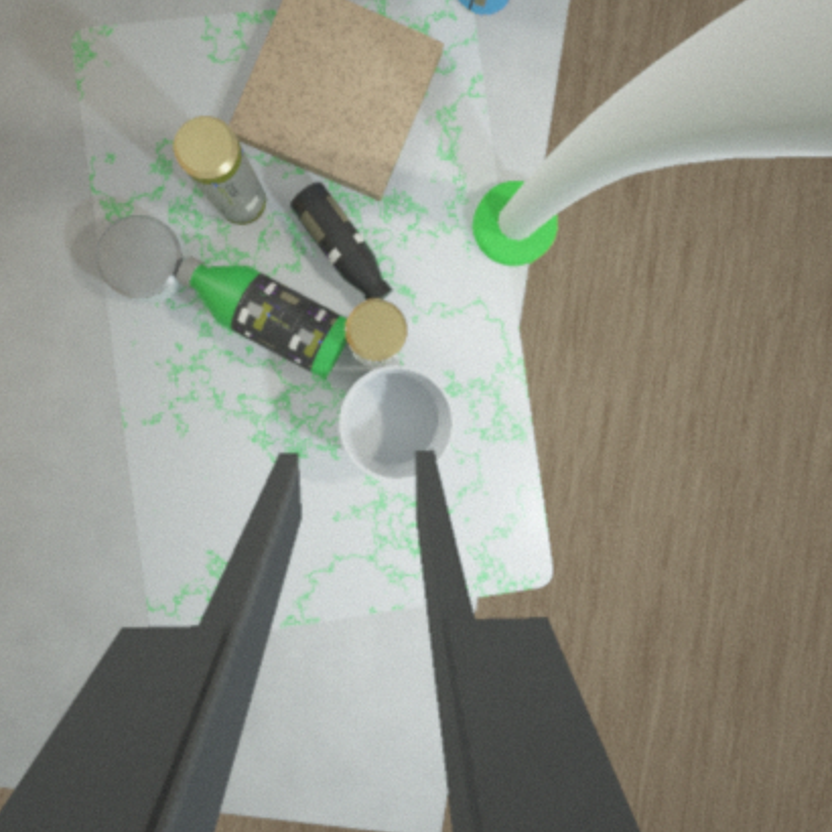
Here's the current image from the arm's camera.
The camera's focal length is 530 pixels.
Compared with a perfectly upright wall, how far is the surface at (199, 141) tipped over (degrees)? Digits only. 90
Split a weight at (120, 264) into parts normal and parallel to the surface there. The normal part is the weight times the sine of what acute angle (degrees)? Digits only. 90
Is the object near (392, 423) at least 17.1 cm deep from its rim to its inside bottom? nope
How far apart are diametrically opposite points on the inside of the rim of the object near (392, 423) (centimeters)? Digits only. 10.3
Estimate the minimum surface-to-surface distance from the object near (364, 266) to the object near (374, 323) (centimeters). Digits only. 1.0
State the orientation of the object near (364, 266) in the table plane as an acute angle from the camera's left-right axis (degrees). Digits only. 54
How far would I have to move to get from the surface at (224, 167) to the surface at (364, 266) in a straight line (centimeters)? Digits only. 15.9
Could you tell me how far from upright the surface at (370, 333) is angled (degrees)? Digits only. 90
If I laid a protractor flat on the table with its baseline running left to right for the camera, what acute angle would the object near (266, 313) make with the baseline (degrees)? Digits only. 28
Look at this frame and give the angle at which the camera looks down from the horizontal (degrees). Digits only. 84
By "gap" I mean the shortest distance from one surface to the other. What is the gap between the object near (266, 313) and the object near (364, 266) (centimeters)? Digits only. 2.5
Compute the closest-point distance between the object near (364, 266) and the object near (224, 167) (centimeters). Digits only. 2.9
